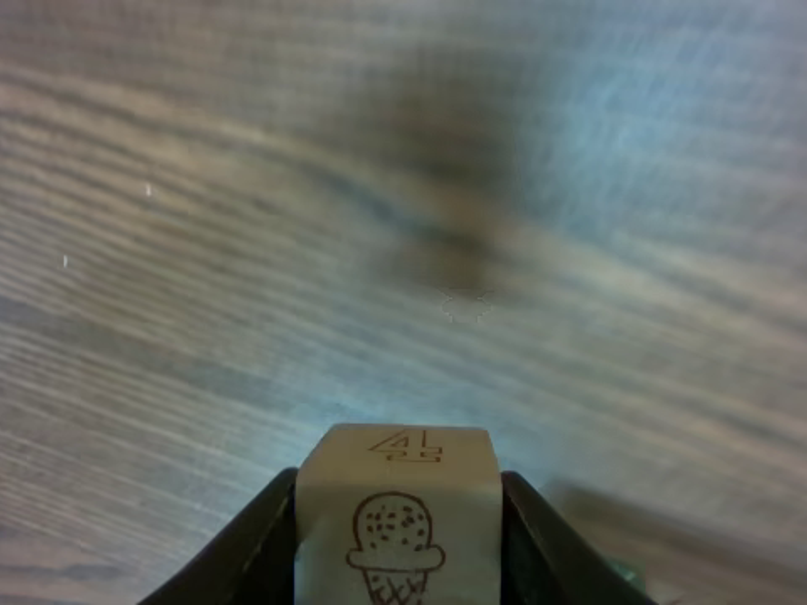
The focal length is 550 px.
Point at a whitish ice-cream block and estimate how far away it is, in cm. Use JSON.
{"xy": [397, 488], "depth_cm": 7.9}
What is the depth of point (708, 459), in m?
0.152
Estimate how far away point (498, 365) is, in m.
0.155
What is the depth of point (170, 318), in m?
0.168
